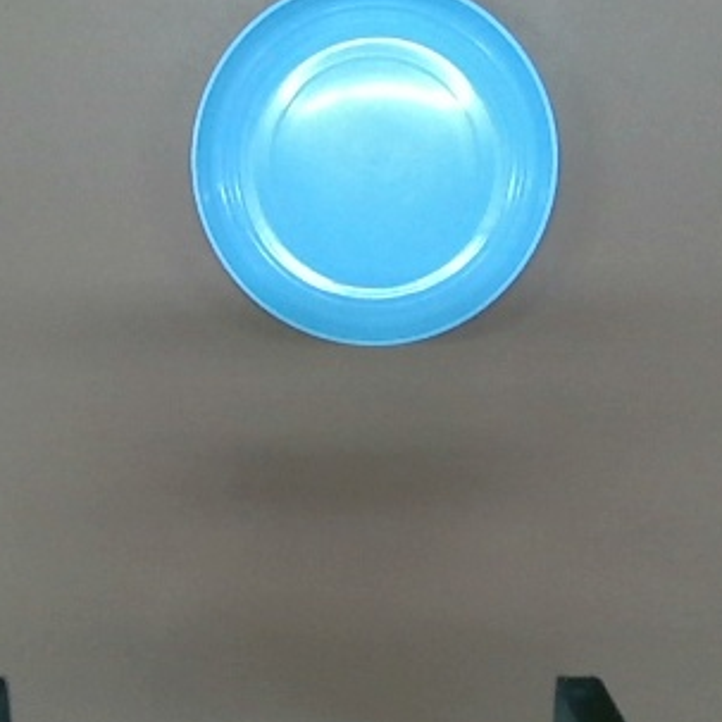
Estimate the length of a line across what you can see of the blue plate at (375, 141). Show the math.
Real size ≈ 19.6 cm
Edge pixels: (194, 159), (556, 159)
Size in pixels = 556 − 194 = 362 px
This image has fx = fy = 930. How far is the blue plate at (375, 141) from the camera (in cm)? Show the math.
Distance from the camera = focal length × real size ÷ size in pixels = 930 × 19.6 ÷ 362 = 50.4 cm
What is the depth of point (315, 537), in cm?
56.8
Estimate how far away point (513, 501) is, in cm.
55.9
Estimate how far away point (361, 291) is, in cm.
52.8
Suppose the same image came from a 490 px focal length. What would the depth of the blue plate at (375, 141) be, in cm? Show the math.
Distance from the camera = focal length × real size ÷ size in pixels = 490 × 19.6 ÷ 362 = 26.5 cm
